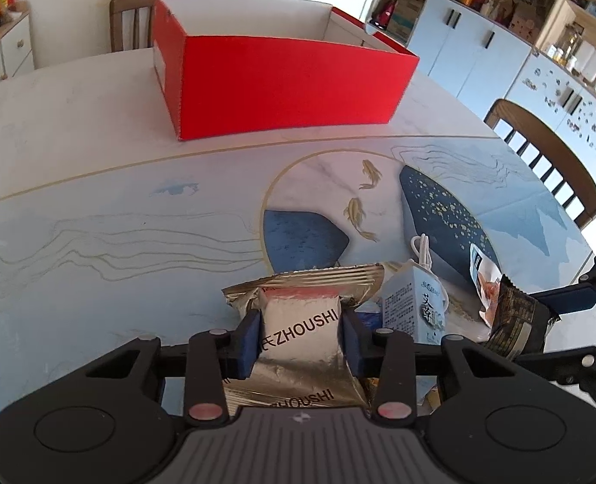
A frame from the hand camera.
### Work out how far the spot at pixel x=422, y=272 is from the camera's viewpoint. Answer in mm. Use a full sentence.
From the lens, the spot at pixel x=422, y=272 is about 209 mm away.

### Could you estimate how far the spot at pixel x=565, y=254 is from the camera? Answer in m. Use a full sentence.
The spot at pixel x=565, y=254 appears at a camera distance of 0.349 m.

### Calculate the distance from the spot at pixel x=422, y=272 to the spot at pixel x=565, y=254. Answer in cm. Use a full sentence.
The spot at pixel x=422, y=272 and the spot at pixel x=565, y=254 are 33.5 cm apart.

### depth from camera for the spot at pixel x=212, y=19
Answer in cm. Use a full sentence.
The camera sees the spot at pixel x=212, y=19 at a depth of 36.1 cm.

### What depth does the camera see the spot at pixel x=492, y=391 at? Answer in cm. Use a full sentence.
From where the picture was taken, the spot at pixel x=492, y=391 is about 5.9 cm away.

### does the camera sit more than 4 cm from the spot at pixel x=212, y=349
Yes

